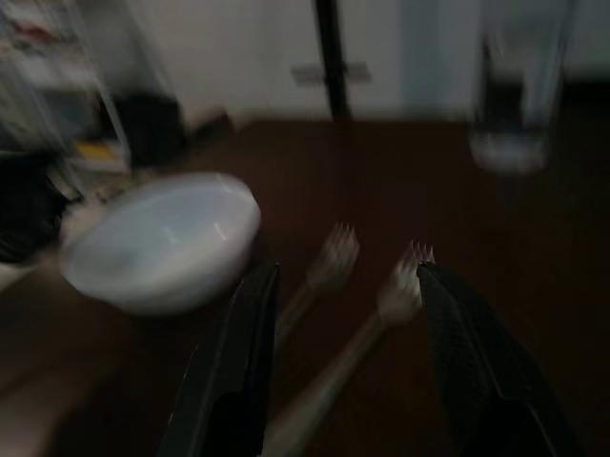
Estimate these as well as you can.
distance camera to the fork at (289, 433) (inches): 7.5
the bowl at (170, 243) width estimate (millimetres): 143
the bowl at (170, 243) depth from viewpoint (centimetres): 34.8
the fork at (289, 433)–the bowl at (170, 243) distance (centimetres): 21.3
